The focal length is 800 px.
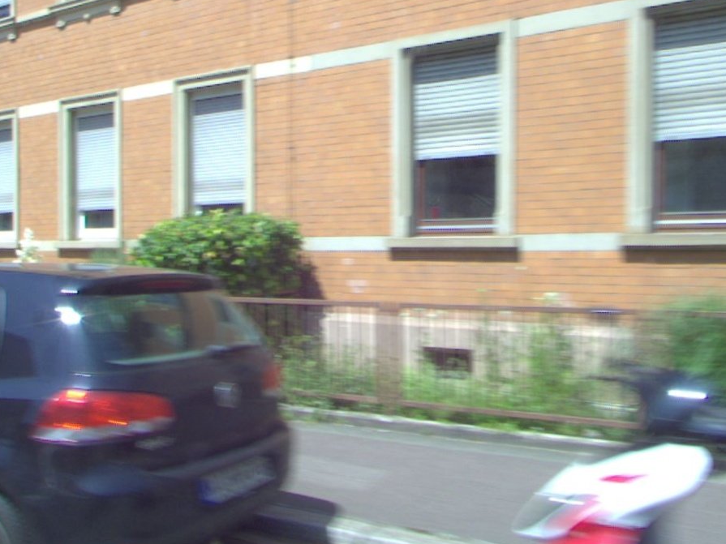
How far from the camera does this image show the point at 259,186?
9.42 m

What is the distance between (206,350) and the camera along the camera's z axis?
398 cm

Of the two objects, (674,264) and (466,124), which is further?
(466,124)

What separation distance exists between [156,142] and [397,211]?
12.4 feet

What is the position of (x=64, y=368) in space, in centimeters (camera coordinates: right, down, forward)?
(-120, 37, 315)

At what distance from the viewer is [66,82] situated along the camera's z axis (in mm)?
11319

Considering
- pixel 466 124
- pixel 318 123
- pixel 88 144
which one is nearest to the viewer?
pixel 466 124

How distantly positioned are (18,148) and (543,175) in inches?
326

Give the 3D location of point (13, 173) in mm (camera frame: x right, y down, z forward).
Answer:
(-5528, -1497, 12366)

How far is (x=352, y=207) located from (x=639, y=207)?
3.02 meters

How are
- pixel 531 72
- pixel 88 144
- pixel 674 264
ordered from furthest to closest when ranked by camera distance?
pixel 88 144 → pixel 531 72 → pixel 674 264

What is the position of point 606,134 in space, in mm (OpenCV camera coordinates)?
(2161, -1182, 7170)

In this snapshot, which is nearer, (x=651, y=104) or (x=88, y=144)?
(x=651, y=104)

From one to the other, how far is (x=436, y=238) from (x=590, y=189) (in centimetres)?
166

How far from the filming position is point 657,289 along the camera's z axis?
6985 mm

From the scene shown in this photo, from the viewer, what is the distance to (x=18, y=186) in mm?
11966

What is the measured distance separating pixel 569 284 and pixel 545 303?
127 centimetres

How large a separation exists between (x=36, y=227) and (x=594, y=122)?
27.5 ft

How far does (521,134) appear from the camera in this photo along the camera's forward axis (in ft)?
24.9

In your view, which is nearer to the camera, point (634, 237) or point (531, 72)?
point (634, 237)

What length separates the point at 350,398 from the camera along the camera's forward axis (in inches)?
262

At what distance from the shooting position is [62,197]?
11.4 m

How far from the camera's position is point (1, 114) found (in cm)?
1221
